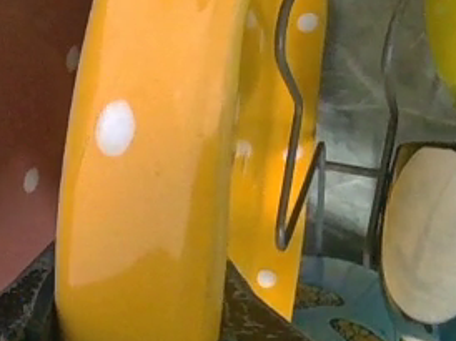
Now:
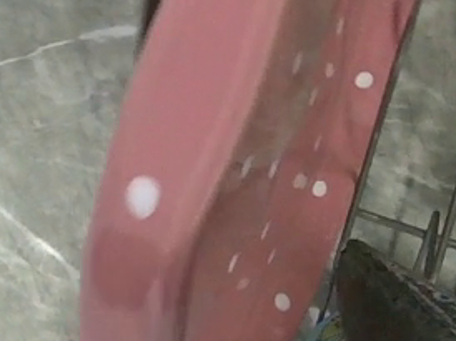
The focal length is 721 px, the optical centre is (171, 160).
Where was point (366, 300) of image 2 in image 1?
on the gripper
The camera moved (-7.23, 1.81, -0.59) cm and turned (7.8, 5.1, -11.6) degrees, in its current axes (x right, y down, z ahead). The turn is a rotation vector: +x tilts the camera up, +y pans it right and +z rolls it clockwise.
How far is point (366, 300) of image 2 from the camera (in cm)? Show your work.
In image 1: it moves with the camera, so can't triangulate
Depth by eye: about 12.4 cm
